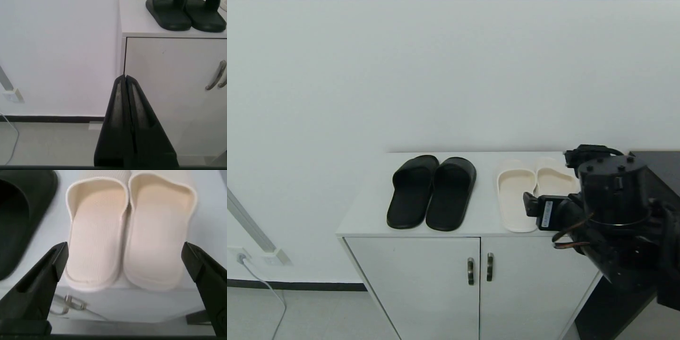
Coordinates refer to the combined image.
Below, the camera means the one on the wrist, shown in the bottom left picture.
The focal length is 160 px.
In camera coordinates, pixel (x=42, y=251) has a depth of 0.266 m.
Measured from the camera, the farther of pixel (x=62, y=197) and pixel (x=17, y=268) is pixel (x=62, y=197).
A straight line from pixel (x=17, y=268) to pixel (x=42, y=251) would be 0.048 m long.
